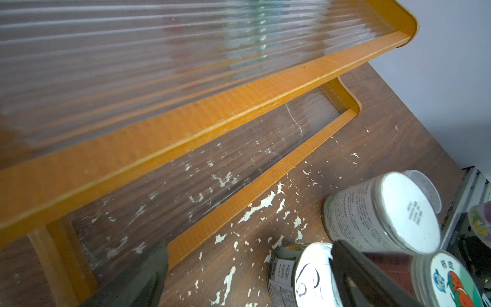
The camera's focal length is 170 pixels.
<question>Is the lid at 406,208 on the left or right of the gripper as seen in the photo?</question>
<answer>right</answer>
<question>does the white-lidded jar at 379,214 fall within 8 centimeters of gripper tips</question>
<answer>No.</answer>
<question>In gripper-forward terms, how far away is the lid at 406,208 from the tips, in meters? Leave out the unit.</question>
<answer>0.082</answer>
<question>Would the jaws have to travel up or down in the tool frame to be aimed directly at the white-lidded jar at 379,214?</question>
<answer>down</answer>
